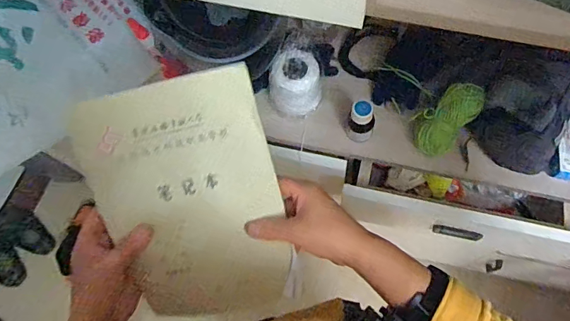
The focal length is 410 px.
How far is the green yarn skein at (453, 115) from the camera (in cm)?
61.8
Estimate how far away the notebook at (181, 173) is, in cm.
42.5
